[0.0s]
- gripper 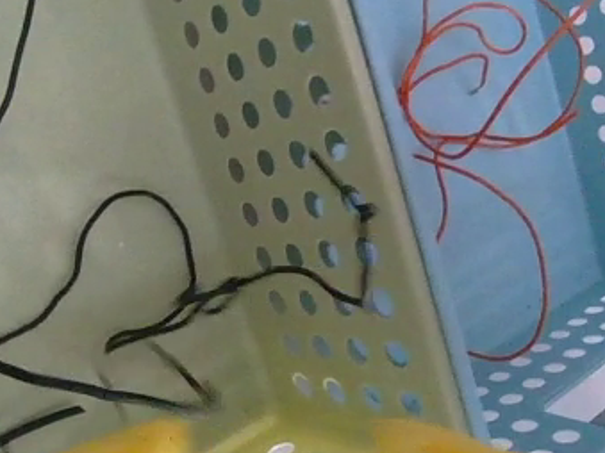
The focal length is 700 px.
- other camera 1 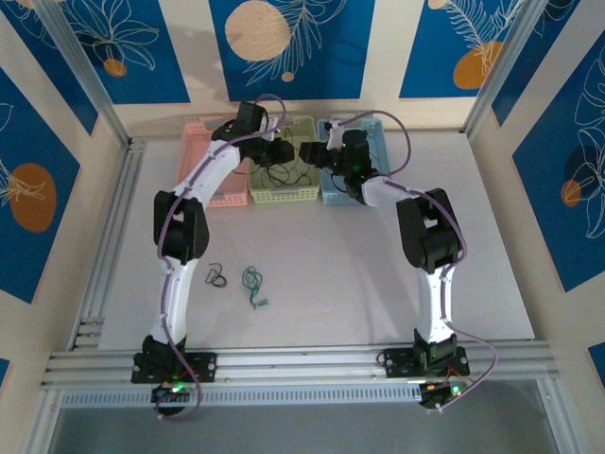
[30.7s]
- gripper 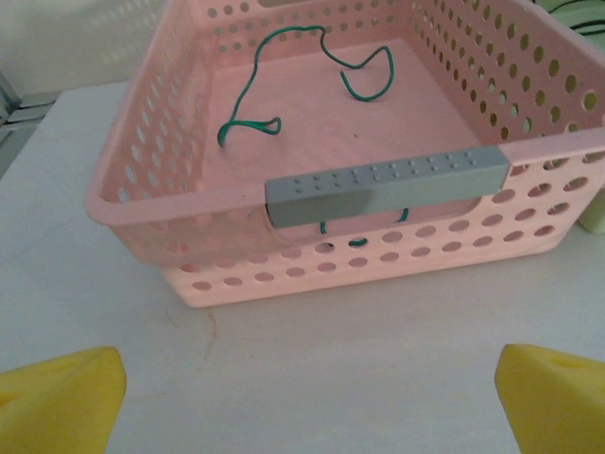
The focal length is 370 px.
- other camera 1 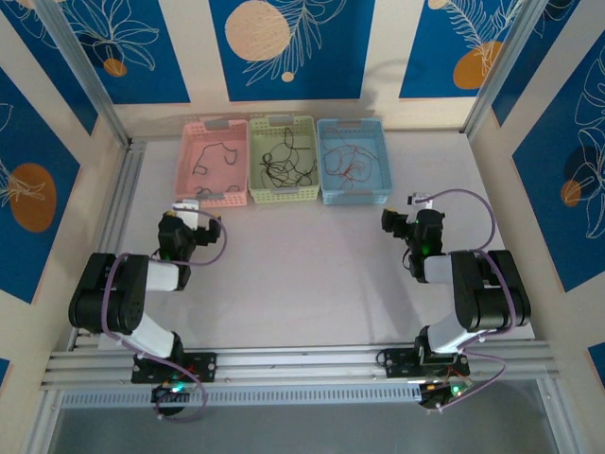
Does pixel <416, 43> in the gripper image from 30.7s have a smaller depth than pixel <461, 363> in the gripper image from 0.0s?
Nope
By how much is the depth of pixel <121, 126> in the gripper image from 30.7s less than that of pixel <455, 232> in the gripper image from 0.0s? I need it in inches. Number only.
5.6
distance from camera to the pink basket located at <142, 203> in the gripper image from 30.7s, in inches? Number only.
5.0
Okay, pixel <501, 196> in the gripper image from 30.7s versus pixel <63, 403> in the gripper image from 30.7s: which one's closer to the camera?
pixel <63, 403> in the gripper image from 30.7s
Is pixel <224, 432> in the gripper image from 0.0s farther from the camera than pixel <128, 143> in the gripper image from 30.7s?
Yep
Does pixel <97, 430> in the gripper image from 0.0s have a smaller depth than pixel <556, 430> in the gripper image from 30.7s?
Nope
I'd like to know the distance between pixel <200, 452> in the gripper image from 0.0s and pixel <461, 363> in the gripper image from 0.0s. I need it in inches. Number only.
3.7
